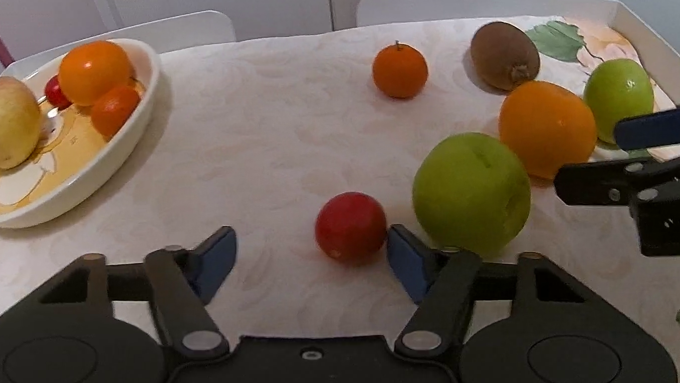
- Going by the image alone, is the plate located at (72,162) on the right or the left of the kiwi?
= left
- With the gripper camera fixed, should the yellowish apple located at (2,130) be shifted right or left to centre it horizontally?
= right
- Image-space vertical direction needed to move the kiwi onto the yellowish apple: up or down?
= down
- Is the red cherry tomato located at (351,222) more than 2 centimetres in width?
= yes
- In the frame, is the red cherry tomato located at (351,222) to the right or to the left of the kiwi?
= left
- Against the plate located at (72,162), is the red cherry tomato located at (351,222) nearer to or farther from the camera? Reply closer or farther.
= closer
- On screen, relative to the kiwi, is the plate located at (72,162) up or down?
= down
